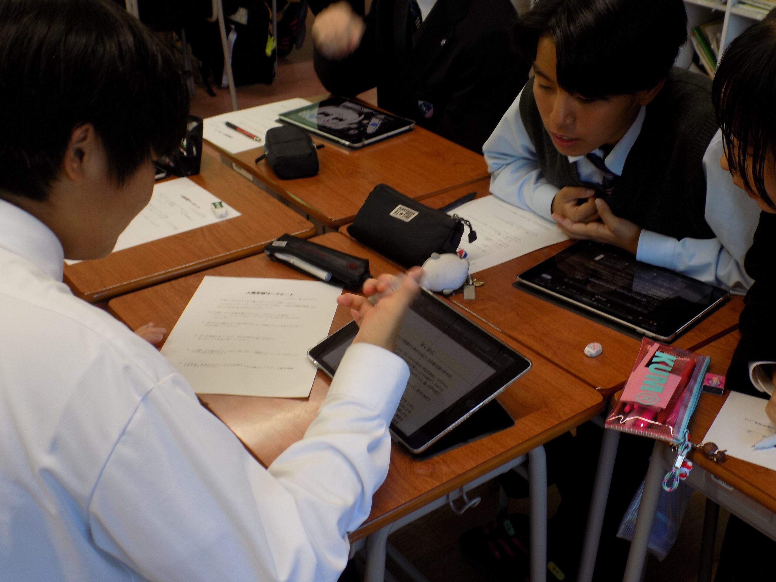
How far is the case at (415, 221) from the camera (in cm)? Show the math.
Endpoints: (359, 209), (455, 253)
Physical size ≈ 17.0 cm
Size in the image = √((455 − 359)² + (253 − 209)²) = 106 px
Focal length ≈ 920 px
Distance = focal length × physical size / size in the image = 920 × 17.0 / 106 = 147.5 cm
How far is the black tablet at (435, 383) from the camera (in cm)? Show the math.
Endpoints: (350, 322), (459, 425)
Physical size ≈ 18.6 cm
Size in the image = √((459 − 350)² + (425 − 322)²) = 150 px
Distance = focal length × physical size / size in the image = 920 × 18.6 / 150 = 114.1 cm
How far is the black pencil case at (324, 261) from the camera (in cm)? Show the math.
Endpoints: (268, 244), (369, 278)
Physical size ≈ 16.3 cm
Size in the image = √((369 − 268)² + (278 − 244)²) = 107 px
Distance = focal length × physical size / size in the image = 920 × 16.3 / 107 = 140.1 cm
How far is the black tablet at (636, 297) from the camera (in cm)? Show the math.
Endpoints: (517, 277), (729, 298)
Physical size ≈ 31.0 cm
Size in the image = √((729 − 517)² + (298 − 277)²) = 213 px
Distance = focal length × physical size / size in the image = 920 × 31.0 / 213 = 133.9 cm
